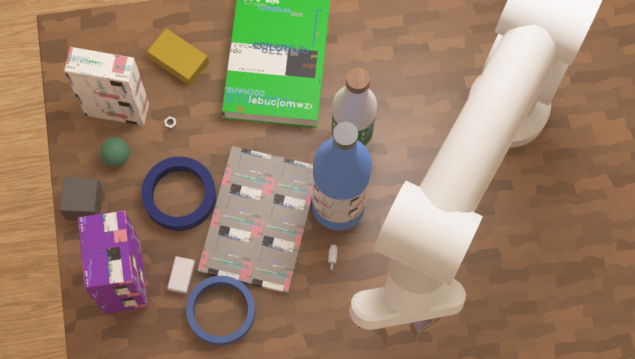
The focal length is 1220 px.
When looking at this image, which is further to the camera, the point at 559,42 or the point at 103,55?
the point at 103,55

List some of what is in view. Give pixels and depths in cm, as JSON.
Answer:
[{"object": "block", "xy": [181, 275], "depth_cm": 169.7}]

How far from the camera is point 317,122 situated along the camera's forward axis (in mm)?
1784

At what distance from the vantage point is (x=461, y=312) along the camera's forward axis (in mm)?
1701

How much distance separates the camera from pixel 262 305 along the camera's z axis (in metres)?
1.701

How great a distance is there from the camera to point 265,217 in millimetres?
1729

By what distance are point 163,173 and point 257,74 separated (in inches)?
7.81

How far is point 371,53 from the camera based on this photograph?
5.971 feet

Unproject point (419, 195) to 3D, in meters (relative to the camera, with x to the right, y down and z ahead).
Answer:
(0.118, 0.019, 1.407)

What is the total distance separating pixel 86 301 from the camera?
1.700m

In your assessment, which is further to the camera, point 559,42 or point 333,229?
point 333,229

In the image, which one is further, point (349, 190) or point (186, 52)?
point (186, 52)

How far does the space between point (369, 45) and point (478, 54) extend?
163mm

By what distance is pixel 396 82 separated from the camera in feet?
5.926

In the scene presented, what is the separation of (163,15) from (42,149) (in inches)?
39.08

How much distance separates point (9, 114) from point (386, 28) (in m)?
1.226

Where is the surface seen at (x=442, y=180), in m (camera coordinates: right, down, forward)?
(0.144, 0.001, 1.406)

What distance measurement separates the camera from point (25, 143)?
2.735 metres
